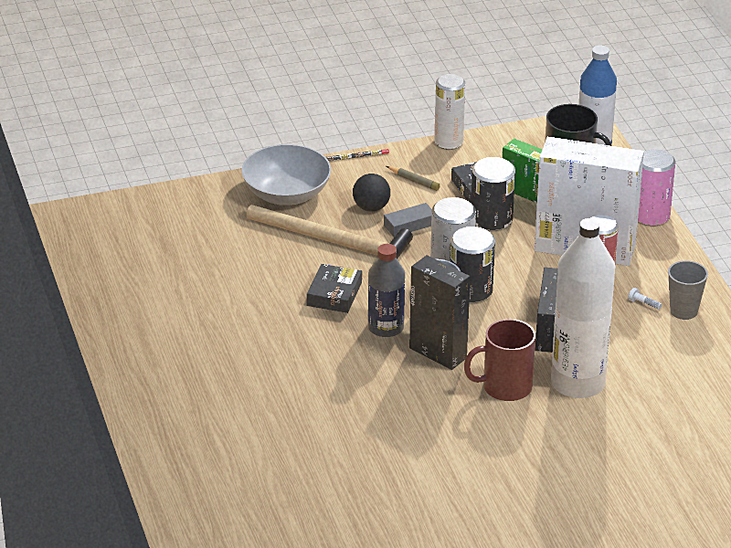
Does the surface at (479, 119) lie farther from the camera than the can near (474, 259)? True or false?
true
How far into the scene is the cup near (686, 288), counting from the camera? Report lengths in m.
approx. 4.12 m
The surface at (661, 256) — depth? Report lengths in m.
approx. 4.31 m
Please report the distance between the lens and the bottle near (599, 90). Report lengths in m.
approx. 4.48 m
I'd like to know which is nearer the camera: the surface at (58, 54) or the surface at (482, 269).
the surface at (482, 269)
